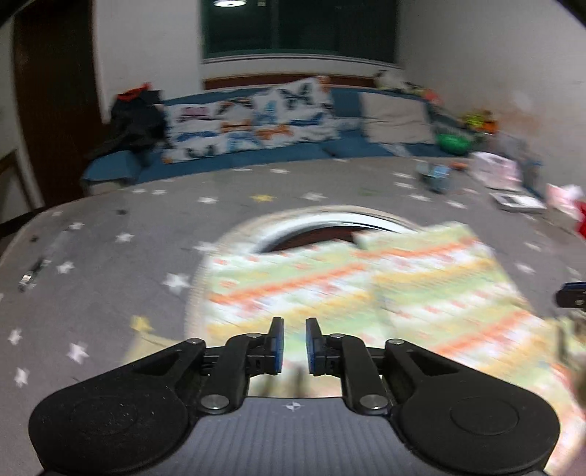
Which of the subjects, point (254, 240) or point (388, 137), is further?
point (388, 137)

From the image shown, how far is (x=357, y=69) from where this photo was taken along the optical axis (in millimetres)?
2171

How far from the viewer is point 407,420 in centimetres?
5.0

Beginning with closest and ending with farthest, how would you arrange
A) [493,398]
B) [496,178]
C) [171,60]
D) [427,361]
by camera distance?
[493,398], [427,361], [496,178], [171,60]

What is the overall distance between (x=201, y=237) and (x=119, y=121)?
1.360 meters

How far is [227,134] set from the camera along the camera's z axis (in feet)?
5.071

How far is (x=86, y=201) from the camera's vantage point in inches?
16.64

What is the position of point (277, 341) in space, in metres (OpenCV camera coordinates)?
(-0.008, 0.035, 0.112)

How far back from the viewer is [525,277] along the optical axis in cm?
26.4

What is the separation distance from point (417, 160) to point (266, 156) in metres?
1.076

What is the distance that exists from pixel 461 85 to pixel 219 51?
2209 millimetres

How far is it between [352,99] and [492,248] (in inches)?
75.05

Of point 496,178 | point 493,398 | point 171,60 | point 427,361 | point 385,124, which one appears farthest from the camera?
point 385,124

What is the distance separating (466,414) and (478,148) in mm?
2120

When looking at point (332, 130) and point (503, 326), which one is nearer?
point (503, 326)

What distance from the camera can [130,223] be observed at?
35.0 centimetres

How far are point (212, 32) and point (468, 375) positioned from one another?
287.1cm

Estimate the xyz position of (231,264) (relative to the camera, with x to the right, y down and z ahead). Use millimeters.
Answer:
(-66, 7, 278)

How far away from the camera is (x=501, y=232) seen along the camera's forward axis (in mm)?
343

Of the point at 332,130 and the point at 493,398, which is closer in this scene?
the point at 493,398

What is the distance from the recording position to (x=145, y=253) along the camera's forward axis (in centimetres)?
29.7

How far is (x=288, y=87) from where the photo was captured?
5.226 ft

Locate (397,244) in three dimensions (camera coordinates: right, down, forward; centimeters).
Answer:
(12.2, -1.6, 31.0)
